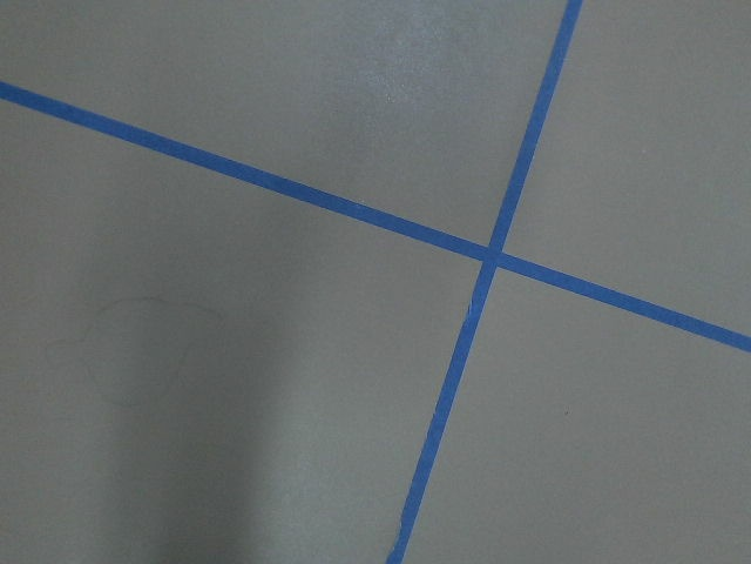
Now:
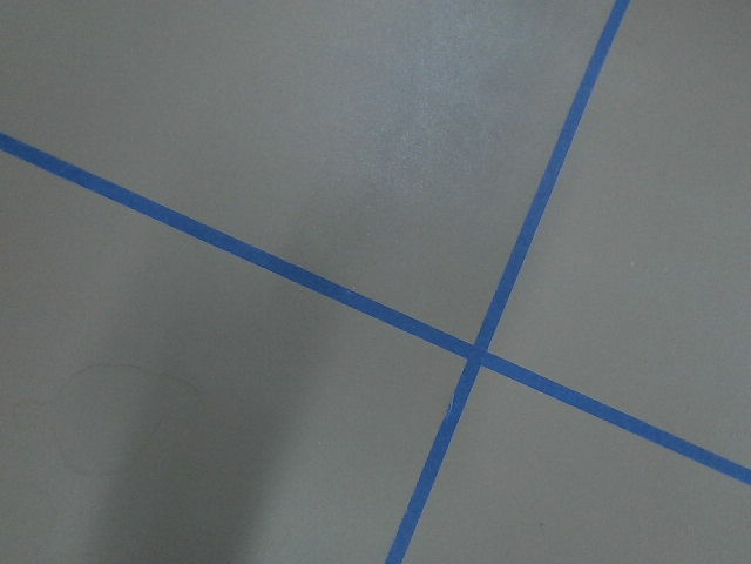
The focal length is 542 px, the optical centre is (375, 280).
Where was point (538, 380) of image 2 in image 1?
[554, 275]
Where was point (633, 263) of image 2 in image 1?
[643, 150]
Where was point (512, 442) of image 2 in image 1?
[532, 338]
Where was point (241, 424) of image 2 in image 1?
[266, 344]
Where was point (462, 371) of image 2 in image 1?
[479, 274]
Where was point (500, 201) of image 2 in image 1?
[504, 98]
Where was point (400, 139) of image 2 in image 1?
[395, 42]
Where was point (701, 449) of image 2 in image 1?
[720, 329]
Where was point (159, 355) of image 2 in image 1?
[178, 285]
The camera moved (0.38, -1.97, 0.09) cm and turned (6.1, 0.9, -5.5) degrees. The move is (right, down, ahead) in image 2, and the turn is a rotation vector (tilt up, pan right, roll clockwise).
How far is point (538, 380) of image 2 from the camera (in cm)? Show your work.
In image 1: (554, 275)
Lens distortion: small
Corrected for the turn = (554, 275) rotated by (-6.1, -0.9, 5.5) degrees = (543, 350)
Shift in y = 350 - 380 = -30 px
Pixels from centre = 350 - 280 = 70 px
Depth = (focal length × move down - pixels from centre × move ahead) / shift = (542 × (-1.97) - 70 × 0.09) / (-30) = (-1067.74 - 6.3) / (-30) = -1074.04 / (-30) = 35.8 cm
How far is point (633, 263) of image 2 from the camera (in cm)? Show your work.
In image 1: (643, 150)
Lens distortion: small
Corrected for the turn = (643, 150) rotated by (-6.1, -0.9, 5.5) degrees = (636, 235)
Shift in y = 235 - 263 = -28 px
Pixels from centre = 235 - 280 = -45 px
Depth = (focal length × move down - pixels from centre × move ahead) / shift = (542 × (-1.97) - (-45) × 0.09) / (-28) = (-1067.74 - (-4.05)) / (-28) = -1063.69 / (-28) = 38.0 cm
